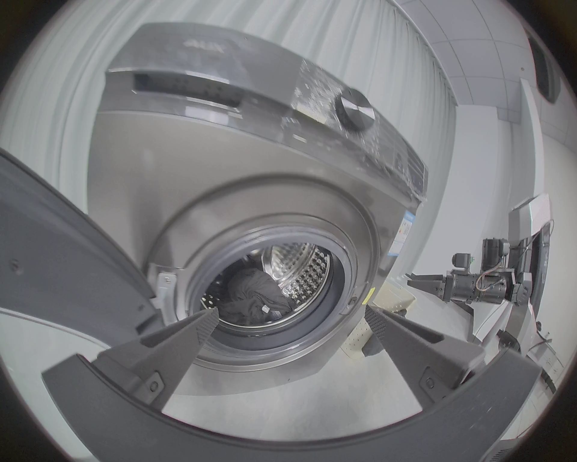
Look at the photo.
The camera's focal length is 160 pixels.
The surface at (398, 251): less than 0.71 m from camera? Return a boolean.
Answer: True
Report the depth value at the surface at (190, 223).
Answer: 16.2 cm
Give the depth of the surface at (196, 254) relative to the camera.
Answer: 17.8 cm
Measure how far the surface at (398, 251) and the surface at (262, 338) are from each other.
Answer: 41.1 cm
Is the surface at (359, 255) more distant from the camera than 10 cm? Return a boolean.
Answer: True
